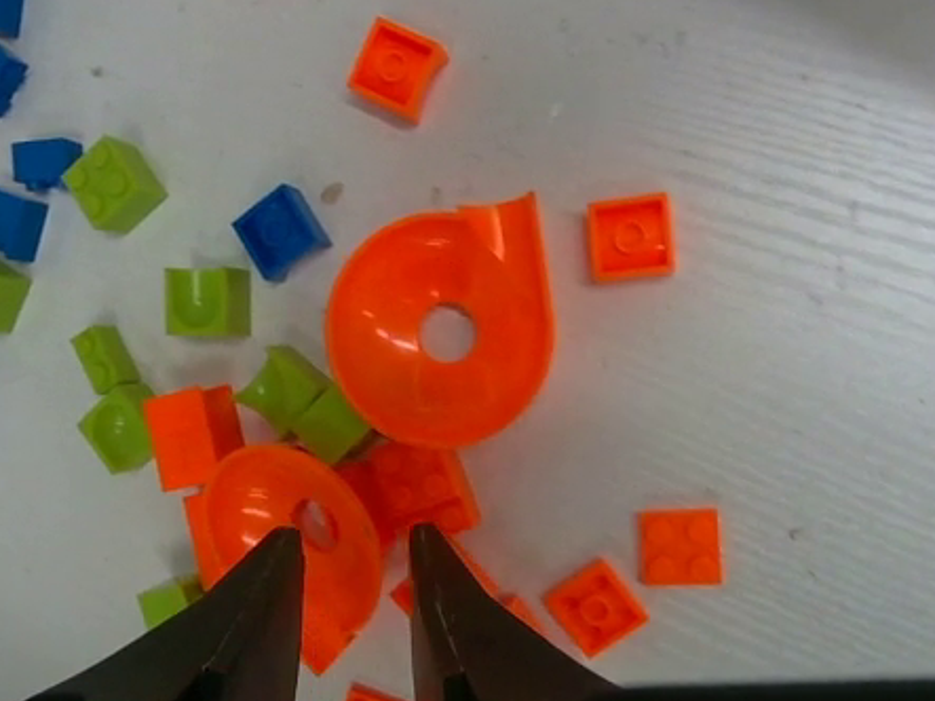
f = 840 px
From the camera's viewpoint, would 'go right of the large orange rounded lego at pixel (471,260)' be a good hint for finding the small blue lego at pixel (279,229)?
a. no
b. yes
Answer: a
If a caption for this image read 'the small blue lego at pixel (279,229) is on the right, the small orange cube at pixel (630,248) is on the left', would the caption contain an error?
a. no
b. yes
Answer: b
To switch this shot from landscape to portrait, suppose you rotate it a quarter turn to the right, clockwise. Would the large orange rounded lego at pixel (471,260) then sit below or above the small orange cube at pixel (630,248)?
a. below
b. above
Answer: b
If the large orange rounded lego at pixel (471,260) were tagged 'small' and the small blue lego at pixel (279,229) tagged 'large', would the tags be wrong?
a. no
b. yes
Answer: b
